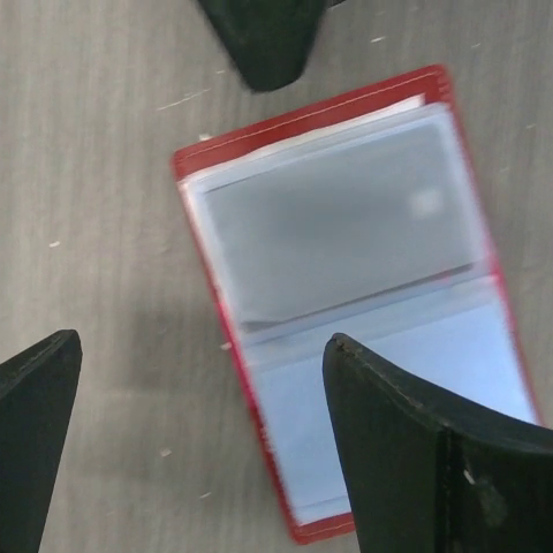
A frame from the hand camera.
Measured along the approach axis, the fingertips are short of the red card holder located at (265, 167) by 0.071 m.
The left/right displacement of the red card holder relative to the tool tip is 0.025 m to the right.
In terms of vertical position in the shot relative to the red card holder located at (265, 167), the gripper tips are further down.
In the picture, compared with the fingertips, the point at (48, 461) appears lower.
